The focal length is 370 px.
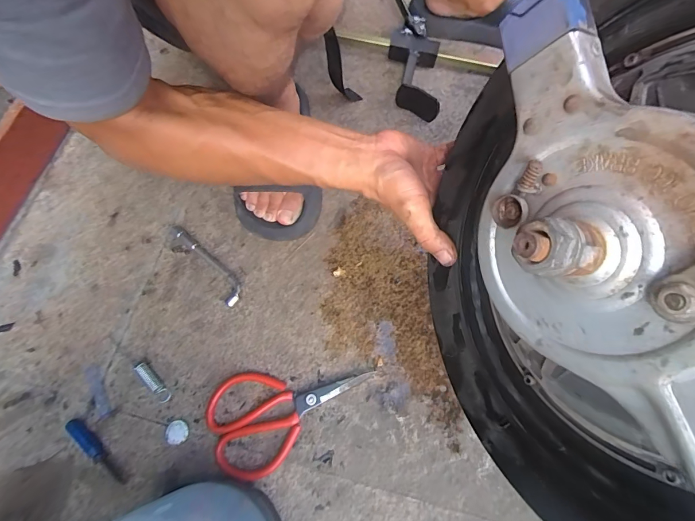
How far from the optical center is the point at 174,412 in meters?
0.424

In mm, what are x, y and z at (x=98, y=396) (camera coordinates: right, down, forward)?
(-290, 158, 428)

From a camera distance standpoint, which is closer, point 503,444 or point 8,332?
point 503,444

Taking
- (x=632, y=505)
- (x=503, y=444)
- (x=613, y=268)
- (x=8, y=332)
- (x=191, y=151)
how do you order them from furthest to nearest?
1. (x=8, y=332)
2. (x=191, y=151)
3. (x=503, y=444)
4. (x=632, y=505)
5. (x=613, y=268)

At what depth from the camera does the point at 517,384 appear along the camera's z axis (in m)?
0.262

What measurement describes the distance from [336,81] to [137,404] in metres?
0.491

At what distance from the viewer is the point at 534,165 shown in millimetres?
175

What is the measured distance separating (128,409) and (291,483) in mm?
205

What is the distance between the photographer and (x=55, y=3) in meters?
0.192

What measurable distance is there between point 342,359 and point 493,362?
0.204 metres

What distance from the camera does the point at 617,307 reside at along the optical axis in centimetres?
15.7

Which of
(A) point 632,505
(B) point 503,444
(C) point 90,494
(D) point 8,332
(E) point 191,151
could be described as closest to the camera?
(A) point 632,505

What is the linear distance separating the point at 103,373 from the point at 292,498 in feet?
0.870

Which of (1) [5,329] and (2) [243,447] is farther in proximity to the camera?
(1) [5,329]

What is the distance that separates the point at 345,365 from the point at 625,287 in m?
0.329

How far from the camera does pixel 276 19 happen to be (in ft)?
0.643

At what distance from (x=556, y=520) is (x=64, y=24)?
397 millimetres

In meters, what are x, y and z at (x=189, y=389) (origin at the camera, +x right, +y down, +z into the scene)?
(-0.187, 0.151, 0.433)

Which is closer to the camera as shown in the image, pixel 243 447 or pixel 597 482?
pixel 597 482

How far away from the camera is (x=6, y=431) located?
0.411 m

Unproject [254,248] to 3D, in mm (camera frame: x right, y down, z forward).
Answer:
(-126, -16, 496)

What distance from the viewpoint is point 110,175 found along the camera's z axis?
0.536 meters

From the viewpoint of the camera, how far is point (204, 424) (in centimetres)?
41.7
